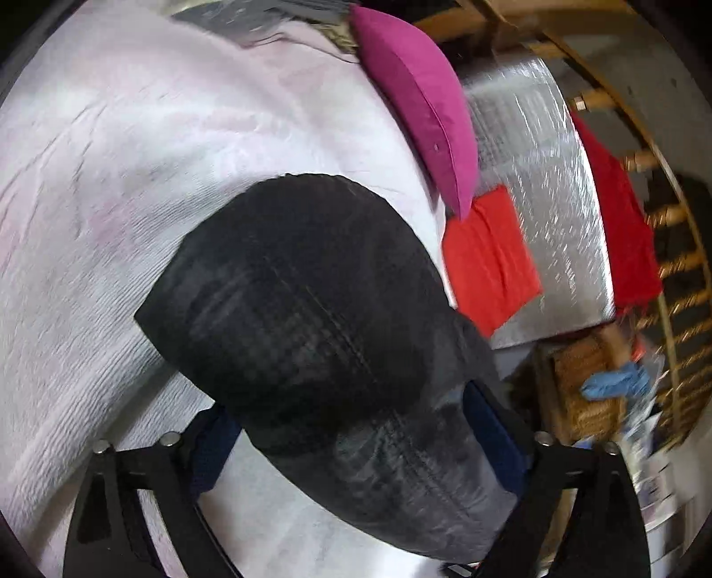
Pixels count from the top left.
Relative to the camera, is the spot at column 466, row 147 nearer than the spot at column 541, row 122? yes
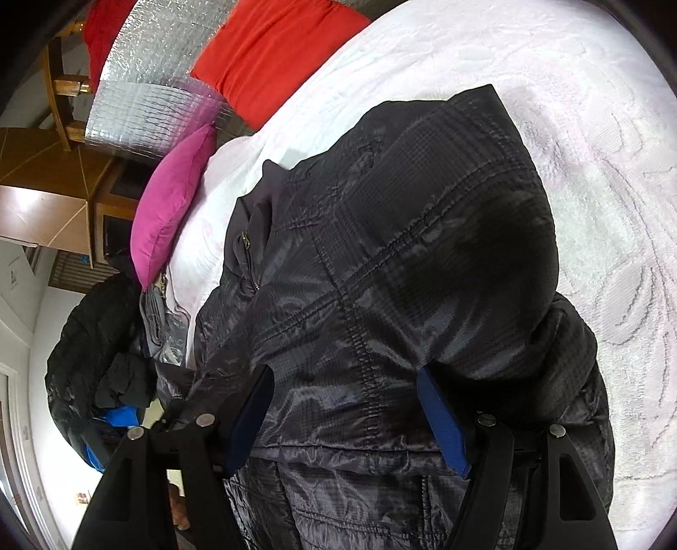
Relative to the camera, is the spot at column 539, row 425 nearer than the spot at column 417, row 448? yes
